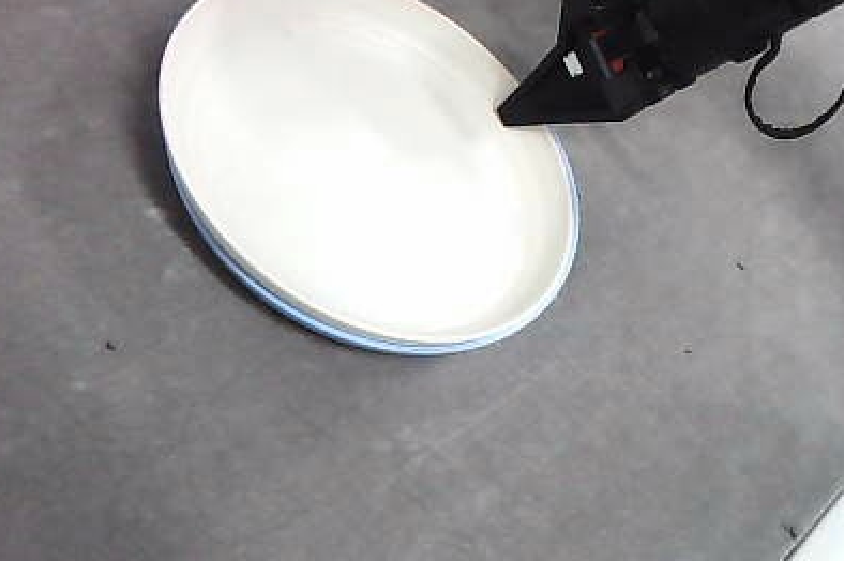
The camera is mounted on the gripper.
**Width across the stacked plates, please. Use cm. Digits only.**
21.5

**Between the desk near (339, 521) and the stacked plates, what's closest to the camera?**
desk

